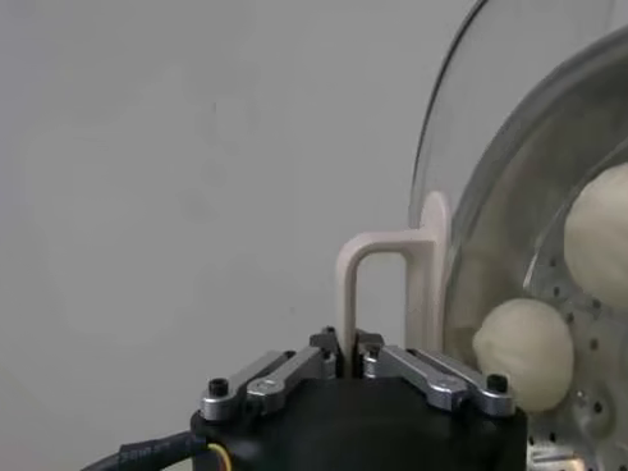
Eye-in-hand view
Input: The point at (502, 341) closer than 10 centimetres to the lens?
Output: No
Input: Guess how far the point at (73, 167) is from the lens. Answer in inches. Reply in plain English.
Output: The point at (73, 167) sits 20.7 inches from the camera.
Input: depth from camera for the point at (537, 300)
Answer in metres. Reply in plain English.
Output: In this image, the depth of the point at (537, 300) is roughly 0.320 metres.
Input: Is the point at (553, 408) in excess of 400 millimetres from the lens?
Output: No
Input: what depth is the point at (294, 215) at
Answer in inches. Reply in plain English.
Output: The range from the camera to the point at (294, 215) is 21.1 inches.
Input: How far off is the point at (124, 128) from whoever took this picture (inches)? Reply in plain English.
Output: The camera is separated from the point at (124, 128) by 20.4 inches.
